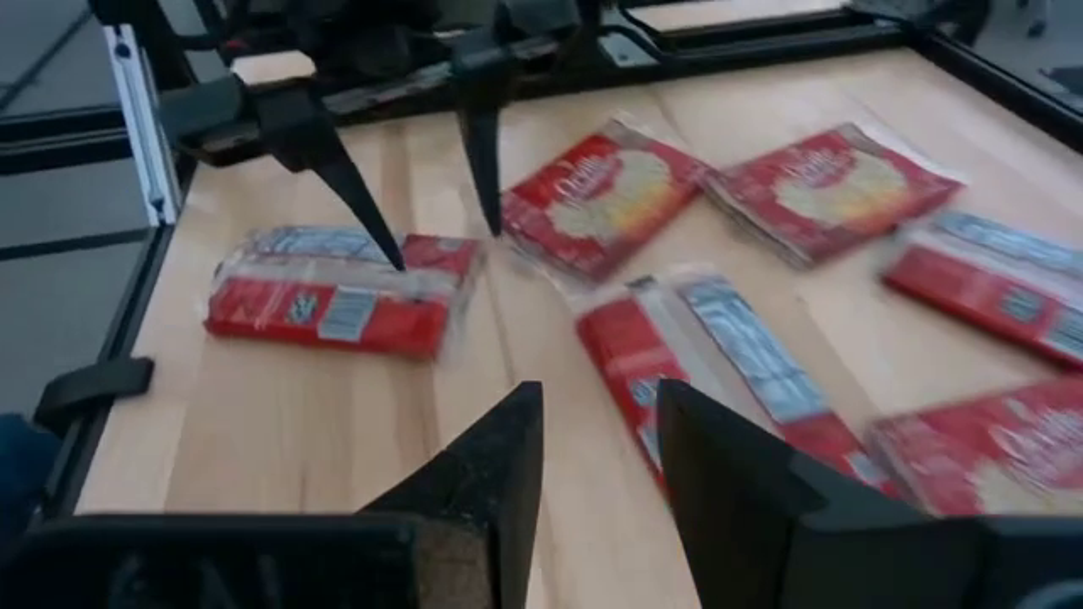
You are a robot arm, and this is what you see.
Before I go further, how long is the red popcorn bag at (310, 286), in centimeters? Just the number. 16.7
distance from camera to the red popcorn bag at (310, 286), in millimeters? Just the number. 345
